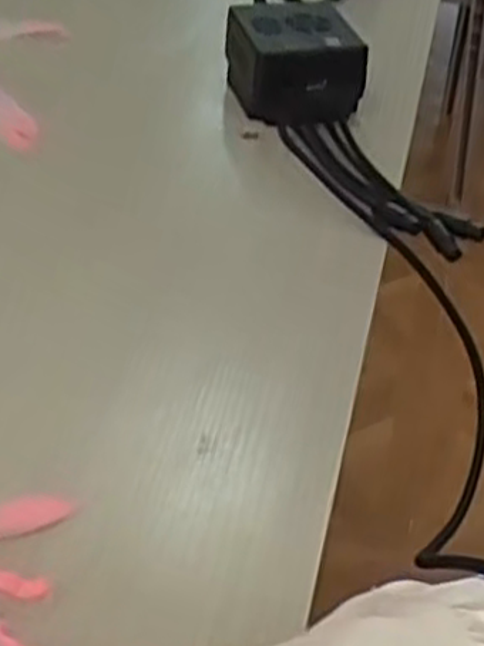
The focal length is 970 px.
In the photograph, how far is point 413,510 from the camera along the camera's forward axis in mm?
1299

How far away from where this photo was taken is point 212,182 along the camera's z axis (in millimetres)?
605

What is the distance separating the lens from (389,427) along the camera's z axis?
4.637 ft

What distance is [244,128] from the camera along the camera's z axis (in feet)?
2.07

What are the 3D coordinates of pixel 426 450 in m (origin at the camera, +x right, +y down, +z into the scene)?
(0.262, 0.181, 1.360)

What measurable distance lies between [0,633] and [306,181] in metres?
0.33

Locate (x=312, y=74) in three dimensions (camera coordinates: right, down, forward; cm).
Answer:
(4.4, -15.6, 61.7)

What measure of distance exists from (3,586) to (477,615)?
16.3 centimetres

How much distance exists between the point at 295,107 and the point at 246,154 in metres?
0.05

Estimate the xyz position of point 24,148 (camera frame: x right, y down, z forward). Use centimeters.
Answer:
(-13.2, -10.5, 59.5)

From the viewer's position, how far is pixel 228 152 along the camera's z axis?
2.018 ft

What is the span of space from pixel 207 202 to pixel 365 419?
889 mm

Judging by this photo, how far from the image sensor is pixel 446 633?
0.27 m

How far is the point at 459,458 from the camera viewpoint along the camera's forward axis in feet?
4.32

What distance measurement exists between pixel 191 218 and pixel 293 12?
6.40 inches

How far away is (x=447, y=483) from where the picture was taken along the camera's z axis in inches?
50.97

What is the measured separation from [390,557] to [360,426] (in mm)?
313

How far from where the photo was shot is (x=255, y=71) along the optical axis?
614 mm
